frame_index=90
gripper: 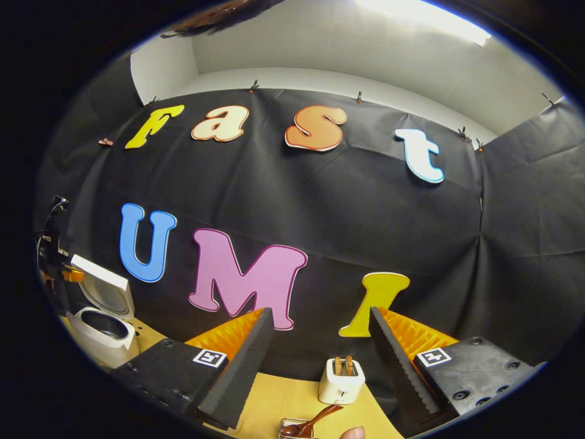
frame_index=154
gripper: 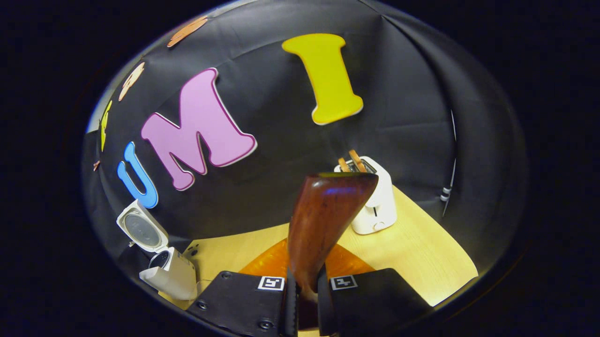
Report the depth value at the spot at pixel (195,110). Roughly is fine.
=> About 284 millimetres
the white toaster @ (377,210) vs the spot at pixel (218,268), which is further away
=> The spot at pixel (218,268)
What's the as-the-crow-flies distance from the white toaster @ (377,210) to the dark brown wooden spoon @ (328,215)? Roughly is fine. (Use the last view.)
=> About 296 millimetres
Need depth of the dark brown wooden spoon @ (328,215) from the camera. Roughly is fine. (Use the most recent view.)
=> About 57 millimetres
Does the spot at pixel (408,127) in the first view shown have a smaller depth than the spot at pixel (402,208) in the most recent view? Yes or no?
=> No
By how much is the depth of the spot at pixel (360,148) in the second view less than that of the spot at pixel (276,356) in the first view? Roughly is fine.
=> 88 millimetres
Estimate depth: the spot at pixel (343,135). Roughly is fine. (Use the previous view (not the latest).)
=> About 649 millimetres
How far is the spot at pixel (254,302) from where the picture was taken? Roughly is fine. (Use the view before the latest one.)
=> About 520 millimetres
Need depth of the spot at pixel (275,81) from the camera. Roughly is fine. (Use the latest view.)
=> About 290 millimetres
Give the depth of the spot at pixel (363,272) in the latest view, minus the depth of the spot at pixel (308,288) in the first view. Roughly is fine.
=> -452 millimetres
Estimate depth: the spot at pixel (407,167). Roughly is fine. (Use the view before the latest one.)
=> About 577 millimetres
